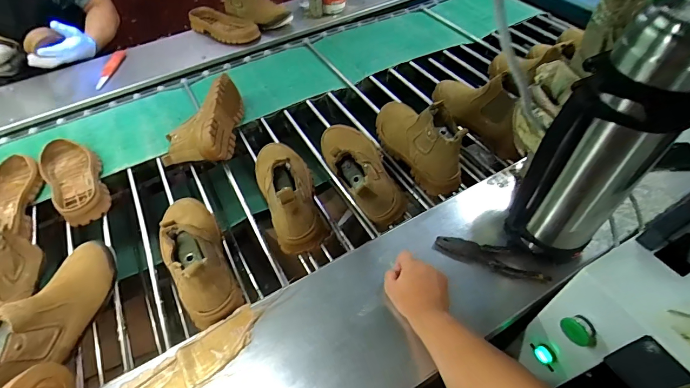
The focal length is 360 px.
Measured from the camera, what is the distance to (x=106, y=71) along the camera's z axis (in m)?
1.168

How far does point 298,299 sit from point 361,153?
1.122 ft

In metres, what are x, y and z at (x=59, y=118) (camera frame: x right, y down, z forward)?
(-0.865, -0.228, 1.077)

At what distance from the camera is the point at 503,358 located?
0.388 meters

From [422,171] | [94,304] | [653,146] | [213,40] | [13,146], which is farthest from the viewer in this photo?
[213,40]

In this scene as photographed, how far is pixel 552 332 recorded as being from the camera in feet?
1.840

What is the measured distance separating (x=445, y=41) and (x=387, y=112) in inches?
20.64

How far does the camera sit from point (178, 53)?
1.199m

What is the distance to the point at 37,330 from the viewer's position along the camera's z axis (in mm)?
540

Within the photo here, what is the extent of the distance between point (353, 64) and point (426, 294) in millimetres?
873

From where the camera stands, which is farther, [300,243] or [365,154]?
[365,154]

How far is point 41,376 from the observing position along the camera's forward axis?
0.484 meters

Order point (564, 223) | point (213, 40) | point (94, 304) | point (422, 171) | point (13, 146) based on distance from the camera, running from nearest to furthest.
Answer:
point (564, 223)
point (94, 304)
point (422, 171)
point (13, 146)
point (213, 40)

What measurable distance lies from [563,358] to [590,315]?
0.137 metres

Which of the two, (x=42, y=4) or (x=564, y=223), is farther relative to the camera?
(x=42, y=4)

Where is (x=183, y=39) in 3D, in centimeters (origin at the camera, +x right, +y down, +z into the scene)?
(-56.8, -54.5, 125.1)

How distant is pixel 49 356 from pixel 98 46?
116.4cm

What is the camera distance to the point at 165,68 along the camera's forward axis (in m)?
1.170

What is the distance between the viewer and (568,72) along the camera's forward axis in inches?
21.68

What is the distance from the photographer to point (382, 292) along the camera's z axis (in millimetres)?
600

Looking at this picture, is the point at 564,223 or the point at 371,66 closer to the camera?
the point at 564,223

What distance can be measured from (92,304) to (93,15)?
1.244 metres

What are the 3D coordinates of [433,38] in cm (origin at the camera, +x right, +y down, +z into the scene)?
(31.0, -54.2, 124.0)
